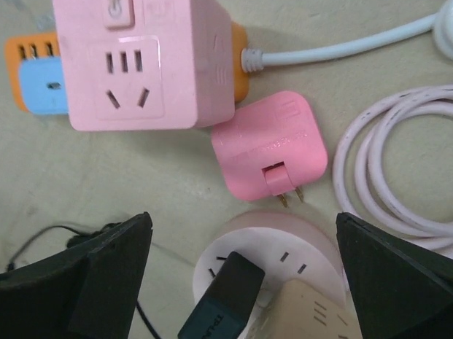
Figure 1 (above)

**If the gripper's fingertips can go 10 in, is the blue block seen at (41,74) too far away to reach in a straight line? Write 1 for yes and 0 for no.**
0

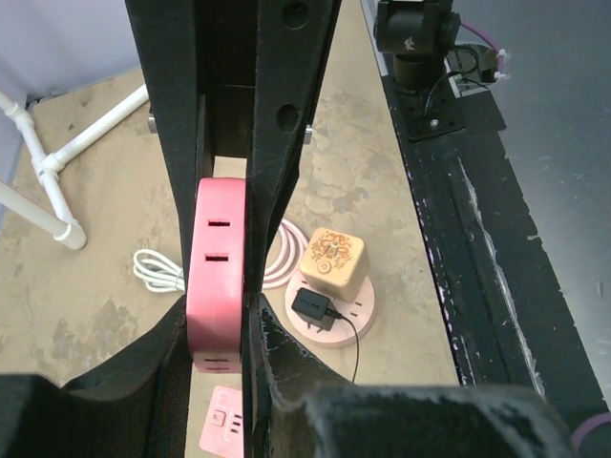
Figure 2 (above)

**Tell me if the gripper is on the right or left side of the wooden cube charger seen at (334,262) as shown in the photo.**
Left.

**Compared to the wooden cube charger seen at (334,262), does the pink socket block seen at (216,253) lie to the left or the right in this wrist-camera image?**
Left.

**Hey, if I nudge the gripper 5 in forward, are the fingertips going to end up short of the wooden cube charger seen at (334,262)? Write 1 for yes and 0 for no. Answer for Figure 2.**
1

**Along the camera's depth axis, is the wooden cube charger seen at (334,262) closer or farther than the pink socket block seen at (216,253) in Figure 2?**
Farther.

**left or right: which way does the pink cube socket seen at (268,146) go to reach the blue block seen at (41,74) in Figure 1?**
Left.

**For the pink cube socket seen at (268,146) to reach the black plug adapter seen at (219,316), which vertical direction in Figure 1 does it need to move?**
Down.

